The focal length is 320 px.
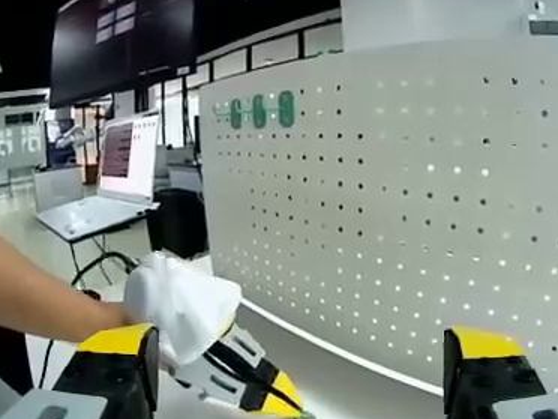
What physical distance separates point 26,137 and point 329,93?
19.610ft

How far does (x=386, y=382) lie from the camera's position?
0.328 metres

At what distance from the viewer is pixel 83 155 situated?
162.27 inches

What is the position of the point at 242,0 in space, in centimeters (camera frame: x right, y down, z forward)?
(-45.9, -241.0, 310.0)

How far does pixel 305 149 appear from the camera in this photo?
363 mm

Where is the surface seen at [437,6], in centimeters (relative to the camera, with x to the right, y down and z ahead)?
(137.0, -174.2, 209.1)

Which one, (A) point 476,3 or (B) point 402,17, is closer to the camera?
(A) point 476,3

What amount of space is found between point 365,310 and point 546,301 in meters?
0.204

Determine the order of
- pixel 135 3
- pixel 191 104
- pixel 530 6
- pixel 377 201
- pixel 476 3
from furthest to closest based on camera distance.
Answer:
pixel 191 104, pixel 476 3, pixel 530 6, pixel 135 3, pixel 377 201

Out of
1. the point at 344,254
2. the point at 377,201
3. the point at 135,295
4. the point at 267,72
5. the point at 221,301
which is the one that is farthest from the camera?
the point at 267,72

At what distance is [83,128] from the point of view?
3.933 meters

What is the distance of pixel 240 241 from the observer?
1.641ft

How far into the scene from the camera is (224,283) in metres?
0.225

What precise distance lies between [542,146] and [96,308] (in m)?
0.386

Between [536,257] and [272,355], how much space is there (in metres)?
0.338

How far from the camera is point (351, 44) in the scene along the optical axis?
8.823 feet

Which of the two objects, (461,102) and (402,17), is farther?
(402,17)

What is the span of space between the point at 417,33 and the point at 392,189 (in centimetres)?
270.7

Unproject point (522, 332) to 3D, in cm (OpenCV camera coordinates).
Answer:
(22.2, 12.1, 21.4)

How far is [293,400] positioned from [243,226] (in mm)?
278

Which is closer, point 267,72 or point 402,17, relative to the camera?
point 267,72

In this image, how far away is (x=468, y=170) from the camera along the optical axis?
234 mm

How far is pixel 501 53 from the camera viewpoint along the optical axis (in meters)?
0.186
